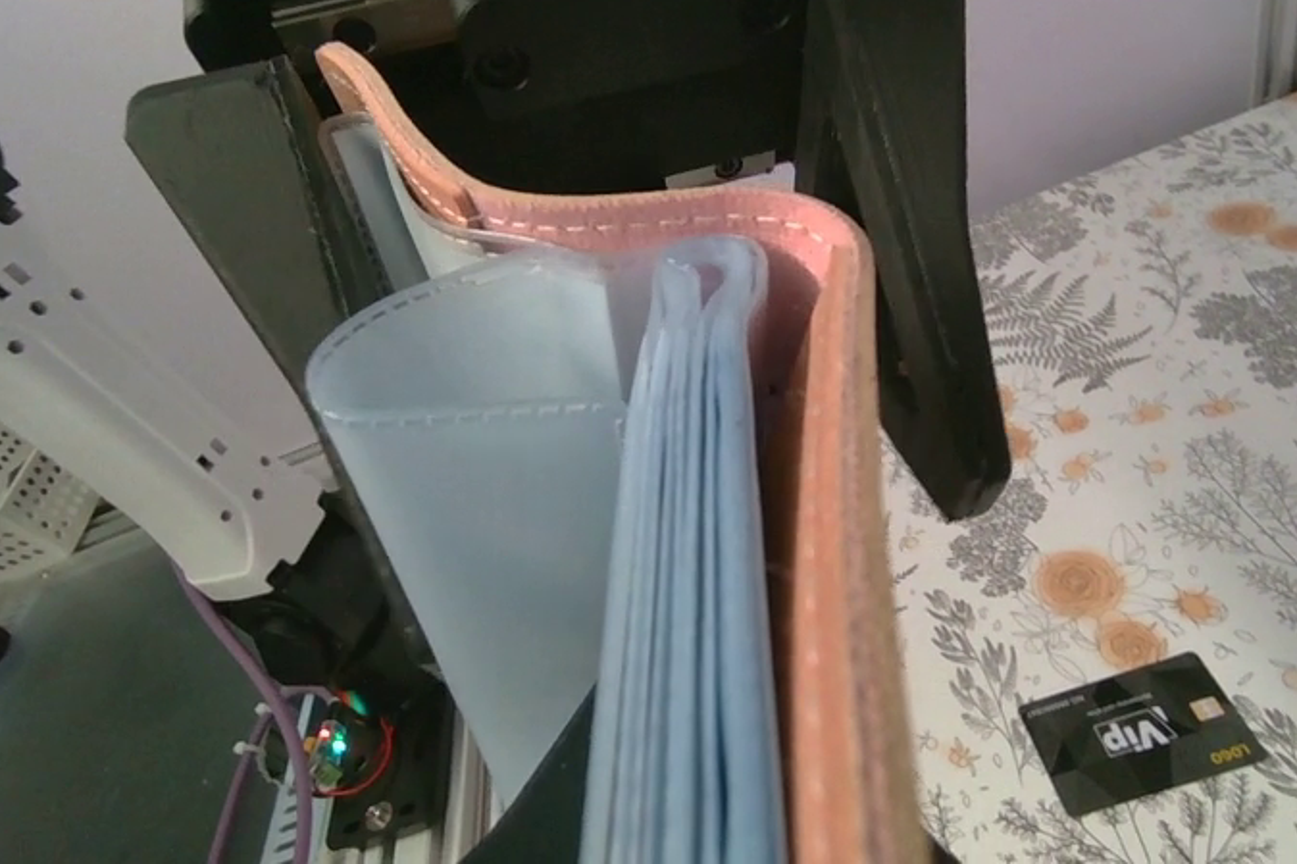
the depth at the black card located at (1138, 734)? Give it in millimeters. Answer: Around 364 mm
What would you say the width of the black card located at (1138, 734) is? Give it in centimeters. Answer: Around 5.2 cm
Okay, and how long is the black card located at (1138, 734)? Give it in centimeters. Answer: Around 8.5 cm
